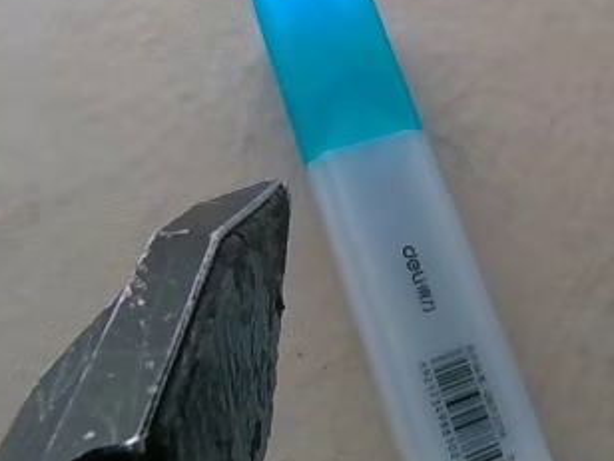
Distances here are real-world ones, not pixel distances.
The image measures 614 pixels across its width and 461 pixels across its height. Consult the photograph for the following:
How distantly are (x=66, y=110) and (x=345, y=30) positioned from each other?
2.04 inches

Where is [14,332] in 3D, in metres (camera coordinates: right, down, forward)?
(-0.045, 0.016, 0.133)

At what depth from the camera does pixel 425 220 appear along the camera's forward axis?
13.1cm

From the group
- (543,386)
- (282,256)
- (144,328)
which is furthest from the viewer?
(543,386)

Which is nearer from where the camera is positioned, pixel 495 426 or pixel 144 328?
pixel 144 328

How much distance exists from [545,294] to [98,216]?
0.080m

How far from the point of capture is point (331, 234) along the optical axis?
0.432 feet

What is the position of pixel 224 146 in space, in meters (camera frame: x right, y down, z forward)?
(-0.015, -0.015, 0.146)

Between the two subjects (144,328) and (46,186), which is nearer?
(144,328)

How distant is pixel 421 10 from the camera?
161 mm

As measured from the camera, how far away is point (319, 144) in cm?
13.5

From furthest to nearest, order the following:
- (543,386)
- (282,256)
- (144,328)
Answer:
(543,386)
(282,256)
(144,328)

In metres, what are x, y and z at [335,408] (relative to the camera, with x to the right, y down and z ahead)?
(0.005, 0.029, 0.133)

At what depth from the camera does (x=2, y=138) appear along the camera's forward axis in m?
0.144

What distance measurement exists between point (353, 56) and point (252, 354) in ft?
0.227

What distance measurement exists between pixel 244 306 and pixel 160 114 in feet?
0.238

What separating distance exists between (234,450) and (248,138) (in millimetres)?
78

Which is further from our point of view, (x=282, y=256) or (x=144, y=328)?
(x=282, y=256)

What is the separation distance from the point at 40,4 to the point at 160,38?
2.3 centimetres

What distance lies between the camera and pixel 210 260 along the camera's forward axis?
3.06 inches

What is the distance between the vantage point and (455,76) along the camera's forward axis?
0.511 feet

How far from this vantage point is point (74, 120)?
0.146m

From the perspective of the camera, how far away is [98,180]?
0.467 feet
